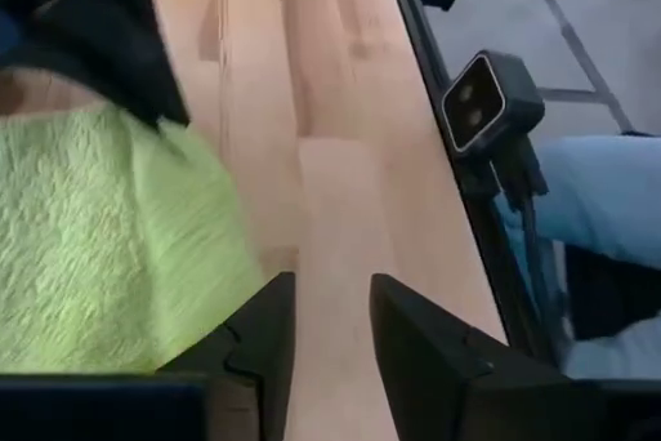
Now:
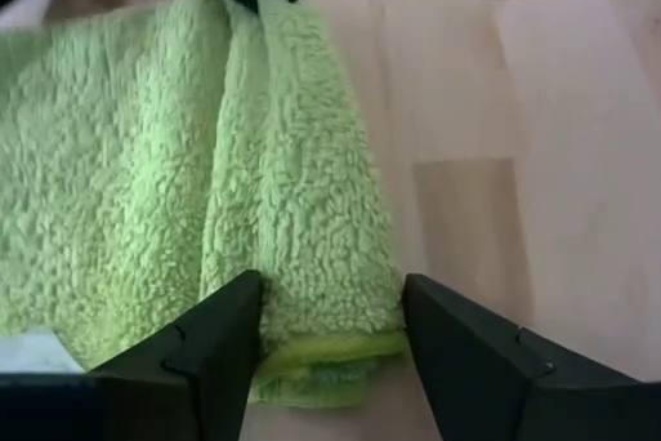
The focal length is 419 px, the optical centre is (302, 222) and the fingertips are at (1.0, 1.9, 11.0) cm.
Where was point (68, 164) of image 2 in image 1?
out of view
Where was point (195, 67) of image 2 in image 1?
[97, 173]
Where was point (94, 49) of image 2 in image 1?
[0, 146]
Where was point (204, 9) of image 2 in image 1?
[100, 125]
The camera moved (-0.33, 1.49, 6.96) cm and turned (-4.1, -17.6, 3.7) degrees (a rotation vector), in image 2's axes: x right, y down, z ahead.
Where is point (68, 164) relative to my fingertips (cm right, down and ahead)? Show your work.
Match in image 1: out of view, so can't triangulate
Estimated depth ≈ 13.6 cm
Right of the camera = (x - centre x) * depth / focal length = (68 - 302) * 13.6 / 419 = -7.6 cm
Down from the camera = (y - centre y) * depth / focal length = (164 - 222) * 13.6 / 419 = -1.9 cm
From the fingertips = (right, down, depth) - fingertips = (-7.6, -1.9, 13.6) - (1.0, 1.9, 11.0) = (-8.6, -3.8, 2.6) cm
Between the fingers? no
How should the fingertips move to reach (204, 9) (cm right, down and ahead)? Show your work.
Match in image 1: (100, 125)
Lens distortion: small
Corrected for the turn = (100, 125) rotated by (4.1, 17.6, -3.7) degrees = (234, 112)
Parallax in y = 112 - 9 = 103 px
Pixels from centre = 112 - 222 = -110 px
Depth = (focal length * move down - pixels from centre * move ahead) / parallax = (419 * 1.49 - (-110) * 6.96) / 103 = (624.31 - (-765.6)) / 103 = 1389.91 / 103 = 13.5 cm
Right of the camera = (x - centre x) * depth / focal length = (204 - 302) * 13.5 / 419 = -3.2 cm
Down from the camera = (y - centre y) * depth / focal length = (9 - 222) * 13.5 / 419 = -6.9 cm
From the fingertips = (right, down, depth) - fingertips = (-3.2, -6.9, 13.5) - (1.0, 1.9, 11.0) = (-4.2, -8.8, 2.5) cm
Between the fingers? no
